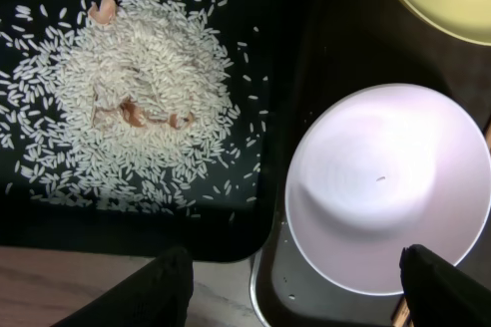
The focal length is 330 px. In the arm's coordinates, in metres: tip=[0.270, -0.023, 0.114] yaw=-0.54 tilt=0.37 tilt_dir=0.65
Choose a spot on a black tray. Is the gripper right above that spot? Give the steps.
Black tray: at (16, 221)
Where the gripper would land: (268, 183)
Gap right in the picture: about -0.145 m
Gap up in the picture: about -0.021 m
Picture right, in the arm's axes = (cos(yaw), sin(yaw)) = (cos(-0.54), sin(-0.54)) = (0.858, -0.514)
Picture up, in the arm's axes = (-sin(yaw), cos(yaw)) = (0.514, 0.858)
Move = gap right * picture right + gap up * picture up = -0.145 * (0.858, -0.514) + (-0.021) * (0.514, 0.858) = (-0.135, 0.057) m
New position = tip + move = (0.270, -0.023) + (-0.135, 0.057) = (0.135, 0.034) m
Length of the move = sqrt((-0.135)^2 + 0.057^2) = 0.147 m
Lined up (within 0.02 m)? 0.147 >= 0.02, so no
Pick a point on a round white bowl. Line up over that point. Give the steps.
Round white bowl: at (388, 183)
Where the gripper would land: (268, 183)
Gap right in the picture: about 0.083 m
Gap up in the picture: about -0.004 m
Picture right, in the arm's axes = (cos(yaw), sin(yaw)) = (cos(-0.54), sin(-0.54)) = (0.858, -0.514)
Picture up, in the arm's axes = (-sin(yaw), cos(yaw)) = (0.514, 0.858)
Move = gap right * picture right + gap up * picture up = 0.083 * (0.858, -0.514) + (-0.004) * (0.514, 0.858) = (0.069, -0.046) m
New position = tip + move = (0.270, -0.023) + (0.069, -0.046) = (0.339, -0.069) m
Length of the move = sqrt(0.069^2 + (-0.046)^2) = 0.083 m
Lined up already (within 0.02 m)? 0.083 >= 0.02, so no
